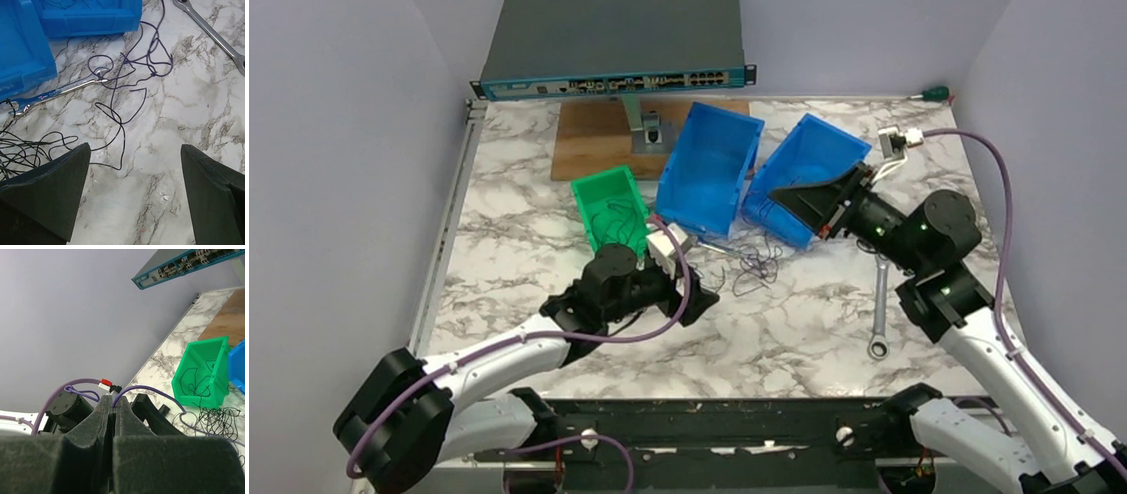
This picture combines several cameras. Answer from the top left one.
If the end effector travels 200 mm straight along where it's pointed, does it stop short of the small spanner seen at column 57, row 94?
No.
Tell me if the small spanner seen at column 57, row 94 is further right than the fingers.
No.
